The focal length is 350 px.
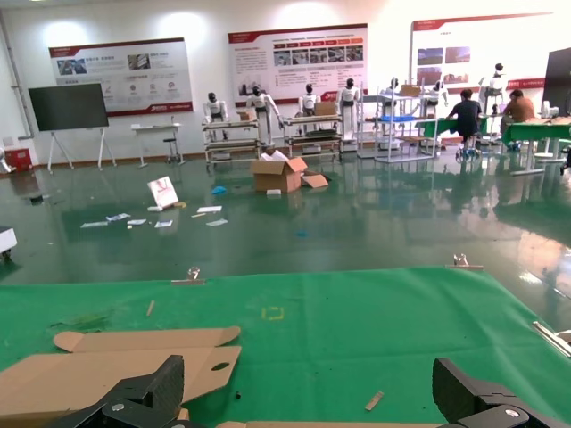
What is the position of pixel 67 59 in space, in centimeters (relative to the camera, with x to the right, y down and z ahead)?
(-395.4, -282.2, 620.8)

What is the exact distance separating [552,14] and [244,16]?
18.021ft

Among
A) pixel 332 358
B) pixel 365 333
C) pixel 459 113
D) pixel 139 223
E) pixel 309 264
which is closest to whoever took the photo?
pixel 332 358

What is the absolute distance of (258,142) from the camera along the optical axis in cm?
643.1

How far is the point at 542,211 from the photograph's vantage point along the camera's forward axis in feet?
12.00

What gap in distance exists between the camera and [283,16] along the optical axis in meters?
6.33

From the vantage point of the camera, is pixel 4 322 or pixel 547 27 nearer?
pixel 4 322

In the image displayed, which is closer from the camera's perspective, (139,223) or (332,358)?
(332,358)

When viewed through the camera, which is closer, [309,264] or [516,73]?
[309,264]

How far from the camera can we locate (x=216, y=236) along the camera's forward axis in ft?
10.79

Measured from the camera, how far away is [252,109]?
6508mm

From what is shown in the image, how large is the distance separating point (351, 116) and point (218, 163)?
2724mm

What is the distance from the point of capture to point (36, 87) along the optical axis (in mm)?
6289

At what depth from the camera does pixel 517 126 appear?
15.894 feet

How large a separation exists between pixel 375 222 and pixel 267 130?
3881 mm

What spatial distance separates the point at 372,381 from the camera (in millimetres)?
459

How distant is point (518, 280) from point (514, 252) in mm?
496

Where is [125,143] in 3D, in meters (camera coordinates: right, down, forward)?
(-3.140, -1.418, 6.737)

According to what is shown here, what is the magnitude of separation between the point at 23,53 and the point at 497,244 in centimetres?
784.6

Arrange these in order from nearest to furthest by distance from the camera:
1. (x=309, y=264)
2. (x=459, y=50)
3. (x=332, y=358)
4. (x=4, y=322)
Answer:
(x=332, y=358)
(x=4, y=322)
(x=309, y=264)
(x=459, y=50)

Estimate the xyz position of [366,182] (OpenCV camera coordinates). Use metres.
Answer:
(1.125, -0.484, 5.001)

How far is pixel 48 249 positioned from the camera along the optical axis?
10.148ft

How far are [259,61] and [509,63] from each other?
183.14 inches
